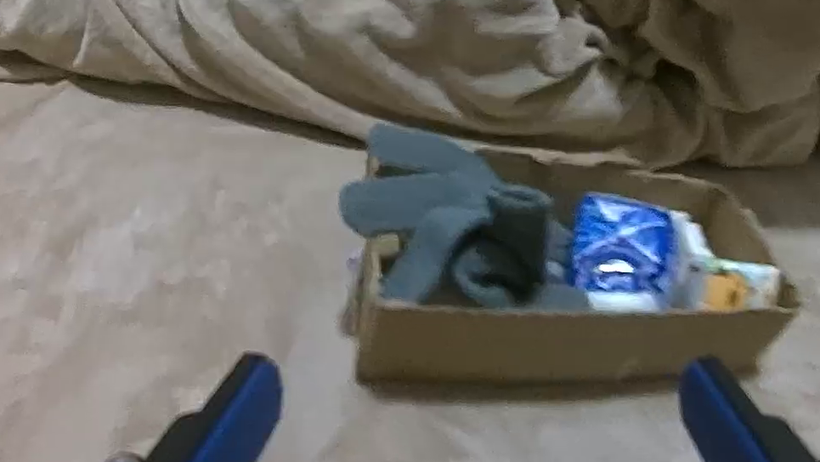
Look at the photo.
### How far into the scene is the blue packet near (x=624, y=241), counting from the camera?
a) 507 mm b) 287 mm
b

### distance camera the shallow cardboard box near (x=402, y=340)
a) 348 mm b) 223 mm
b

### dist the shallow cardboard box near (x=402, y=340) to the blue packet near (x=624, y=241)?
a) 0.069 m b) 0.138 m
b

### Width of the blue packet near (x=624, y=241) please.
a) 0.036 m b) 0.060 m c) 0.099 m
b

